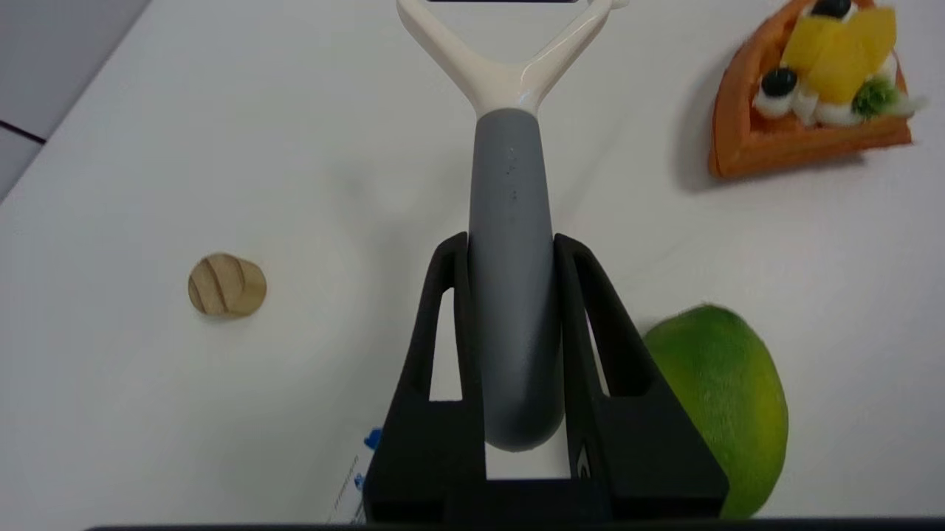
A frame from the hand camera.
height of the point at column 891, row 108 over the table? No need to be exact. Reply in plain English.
Relative to the table, the height of the point at column 891, row 108 is 4 centimeters.
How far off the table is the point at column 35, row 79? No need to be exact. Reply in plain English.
Relative to the table, the height of the point at column 35, row 79 is 2 centimeters.
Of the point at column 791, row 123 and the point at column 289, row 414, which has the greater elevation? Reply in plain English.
The one that's higher is the point at column 791, row 123.
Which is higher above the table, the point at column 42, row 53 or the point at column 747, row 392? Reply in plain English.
Of the point at column 42, row 53 and the point at column 747, row 392, the point at column 747, row 392 is higher.
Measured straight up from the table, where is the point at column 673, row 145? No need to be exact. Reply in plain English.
Relative to the table, the height of the point at column 673, row 145 is 0 centimeters.
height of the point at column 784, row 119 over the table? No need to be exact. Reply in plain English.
The point at column 784, row 119 is 4 centimeters above the table.
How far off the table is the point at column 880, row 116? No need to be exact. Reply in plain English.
The point at column 880, row 116 is 4 centimeters above the table.
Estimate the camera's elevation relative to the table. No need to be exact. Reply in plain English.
The lens's height over the table is 24 centimeters.
